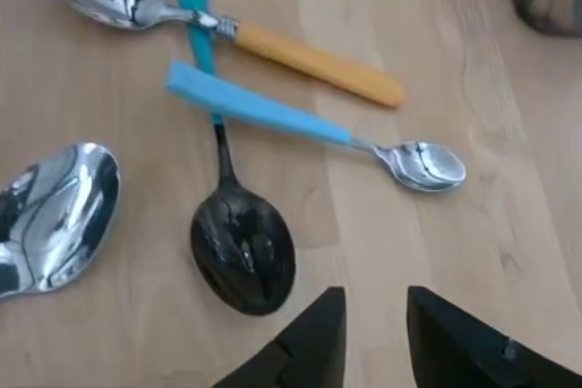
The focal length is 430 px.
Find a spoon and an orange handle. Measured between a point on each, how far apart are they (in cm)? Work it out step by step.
Spoon: at (426, 166), depth ~ 22.4 cm
Orange handle: at (350, 75), depth ~ 23.0 cm
Difference across the image ~ 6.4 cm
Depth difference = 23.0 - 22.4 = 0.6 cm
Distance = sqrt(difference across the image**2 + depth difference**2) = sqrt(6.4**2 + 0.6**2) = 6.4 cm
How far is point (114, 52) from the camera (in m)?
0.197
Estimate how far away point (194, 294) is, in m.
0.178
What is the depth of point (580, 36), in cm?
31.7
